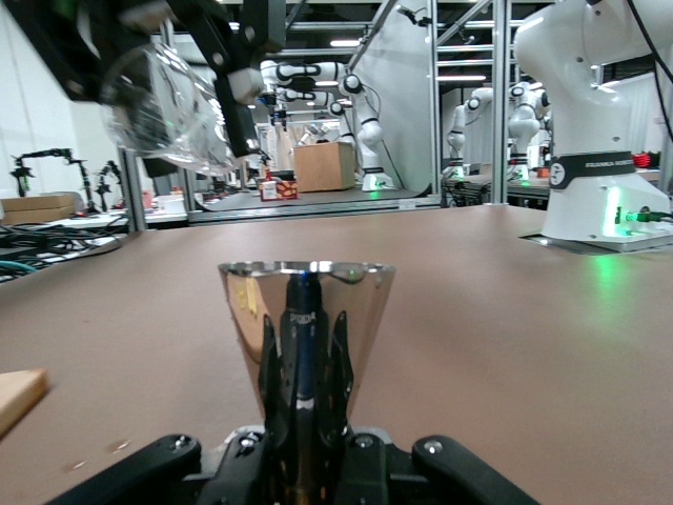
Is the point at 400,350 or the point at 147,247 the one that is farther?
the point at 147,247

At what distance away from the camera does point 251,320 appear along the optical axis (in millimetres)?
99

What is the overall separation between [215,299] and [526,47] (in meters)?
0.62

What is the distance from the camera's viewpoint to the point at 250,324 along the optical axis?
9.9cm

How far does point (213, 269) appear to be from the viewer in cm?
69.1

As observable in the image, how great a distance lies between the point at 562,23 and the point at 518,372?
1.815 feet

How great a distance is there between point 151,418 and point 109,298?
0.35 meters

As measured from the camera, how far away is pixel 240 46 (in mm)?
342

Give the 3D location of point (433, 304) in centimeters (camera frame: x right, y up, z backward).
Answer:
(10.3, -5.3, -44.9)

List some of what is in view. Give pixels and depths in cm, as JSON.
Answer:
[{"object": "small shiny metal cone-shaped cup", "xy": [308, 316], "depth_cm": 9.3}]

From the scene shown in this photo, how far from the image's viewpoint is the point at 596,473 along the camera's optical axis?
196mm

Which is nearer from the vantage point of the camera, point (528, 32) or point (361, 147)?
point (528, 32)

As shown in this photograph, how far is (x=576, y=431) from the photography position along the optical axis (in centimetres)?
22.7

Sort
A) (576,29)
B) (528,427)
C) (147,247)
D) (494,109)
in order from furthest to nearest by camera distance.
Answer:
1. (494,109)
2. (147,247)
3. (576,29)
4. (528,427)

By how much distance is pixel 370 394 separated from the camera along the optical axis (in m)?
0.28

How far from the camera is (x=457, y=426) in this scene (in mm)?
239

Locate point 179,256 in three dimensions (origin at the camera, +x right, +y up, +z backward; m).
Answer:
(-0.330, 0.001, -0.832)
